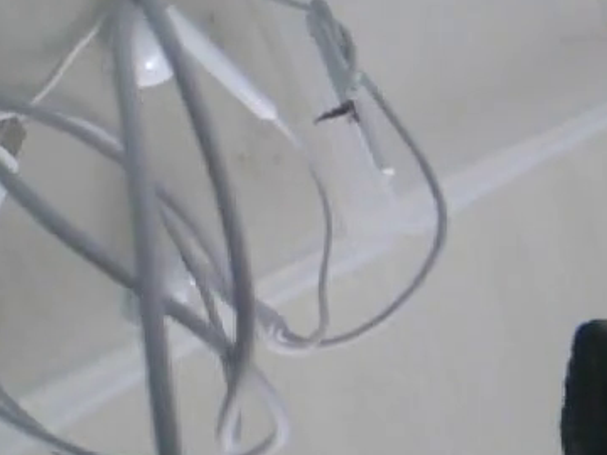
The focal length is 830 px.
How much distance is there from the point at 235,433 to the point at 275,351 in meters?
0.019

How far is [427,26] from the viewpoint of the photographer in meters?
0.200

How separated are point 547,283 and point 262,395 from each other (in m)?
0.080

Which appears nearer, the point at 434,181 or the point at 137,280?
the point at 137,280

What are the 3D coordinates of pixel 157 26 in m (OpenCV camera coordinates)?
(-0.031, -0.043, 0.172)

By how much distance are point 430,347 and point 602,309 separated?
5.2cm

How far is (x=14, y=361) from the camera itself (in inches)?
6.32

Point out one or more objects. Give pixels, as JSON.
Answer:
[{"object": "white earphone cable", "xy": [221, 66]}]

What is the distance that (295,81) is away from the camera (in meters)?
0.185

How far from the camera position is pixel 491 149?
207mm

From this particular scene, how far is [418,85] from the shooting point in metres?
0.199

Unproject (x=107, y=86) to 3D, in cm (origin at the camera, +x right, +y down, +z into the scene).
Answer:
(-4.0, -2.9, 16.8)

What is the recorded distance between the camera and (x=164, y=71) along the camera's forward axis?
0.566 feet

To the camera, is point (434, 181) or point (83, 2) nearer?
point (83, 2)

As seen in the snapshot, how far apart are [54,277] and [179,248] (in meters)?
0.026

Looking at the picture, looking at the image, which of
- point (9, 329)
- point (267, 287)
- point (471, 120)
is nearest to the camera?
point (9, 329)

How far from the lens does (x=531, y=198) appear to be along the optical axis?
21.2 centimetres

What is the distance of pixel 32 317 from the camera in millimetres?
162
